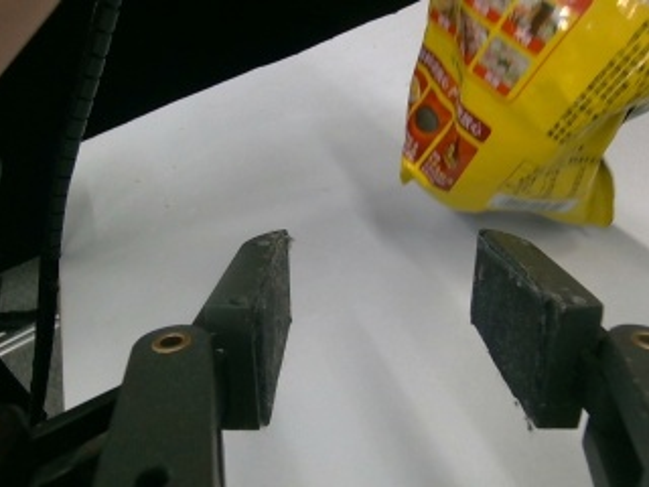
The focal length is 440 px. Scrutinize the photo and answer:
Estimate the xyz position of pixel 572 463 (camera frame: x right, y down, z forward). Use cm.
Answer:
(8.2, 7.3, 14.0)

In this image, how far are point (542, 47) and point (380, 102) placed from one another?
7.42 inches

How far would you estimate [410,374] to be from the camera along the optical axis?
0.174 m

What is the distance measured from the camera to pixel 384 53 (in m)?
0.345

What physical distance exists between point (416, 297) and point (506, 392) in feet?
0.179

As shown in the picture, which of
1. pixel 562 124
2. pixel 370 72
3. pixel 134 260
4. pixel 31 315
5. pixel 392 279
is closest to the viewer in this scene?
pixel 562 124

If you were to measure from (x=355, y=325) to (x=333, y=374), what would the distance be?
0.079ft

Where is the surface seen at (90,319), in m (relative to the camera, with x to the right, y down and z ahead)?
(-0.122, 0.040, 0.236)

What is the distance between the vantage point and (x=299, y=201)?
0.843 feet

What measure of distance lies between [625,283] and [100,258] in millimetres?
272

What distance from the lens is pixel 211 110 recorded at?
0.347 m

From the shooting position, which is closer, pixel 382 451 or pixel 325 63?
pixel 382 451

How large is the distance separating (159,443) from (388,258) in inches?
6.73

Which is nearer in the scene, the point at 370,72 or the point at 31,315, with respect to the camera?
the point at 370,72

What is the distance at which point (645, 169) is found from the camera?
212 millimetres

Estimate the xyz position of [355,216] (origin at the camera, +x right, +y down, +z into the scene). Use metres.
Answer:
(0.017, -0.015, 0.239)

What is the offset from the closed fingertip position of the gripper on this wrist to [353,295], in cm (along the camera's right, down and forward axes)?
(-0.1, 1.8, 9.4)

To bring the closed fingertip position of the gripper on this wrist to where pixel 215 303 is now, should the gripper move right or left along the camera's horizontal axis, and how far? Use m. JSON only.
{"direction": "left", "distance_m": 0.033}

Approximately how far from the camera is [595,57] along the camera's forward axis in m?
0.116

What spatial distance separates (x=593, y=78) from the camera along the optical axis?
0.118m

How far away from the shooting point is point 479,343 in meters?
0.175

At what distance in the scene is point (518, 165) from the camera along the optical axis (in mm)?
145

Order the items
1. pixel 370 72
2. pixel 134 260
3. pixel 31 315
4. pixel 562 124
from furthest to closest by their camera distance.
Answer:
pixel 31 315 → pixel 370 72 → pixel 134 260 → pixel 562 124

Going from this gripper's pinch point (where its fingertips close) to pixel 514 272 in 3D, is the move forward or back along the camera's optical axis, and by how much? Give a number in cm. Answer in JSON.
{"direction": "back", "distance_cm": 3.0}

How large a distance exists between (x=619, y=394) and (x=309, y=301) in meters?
0.159

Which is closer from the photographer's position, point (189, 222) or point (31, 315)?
point (189, 222)

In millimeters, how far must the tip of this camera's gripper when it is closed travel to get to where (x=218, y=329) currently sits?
51
